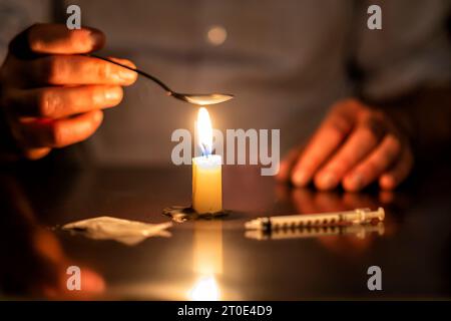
Operator: In the actual world, the metal spoon at (174, 94) is how far from the lit candle at (206, 171) (centimetres)?
Robot: 7.4 cm
Operator: Judging by the image, how wide do you think the lit candle is (centimetres)?
Robot: 2.1 cm
Operator: I'd like the real length of the lit candle, please. (Unit: centimetres)
Robot: 8.0 cm
Operator: Could you tell me how long the syringe is in the real world (centimetres)?
Robot: 10.4 cm
Operator: What depth would a depth sensor at the camera report for the syringe (centimetres)?
Robot: 71.3 cm
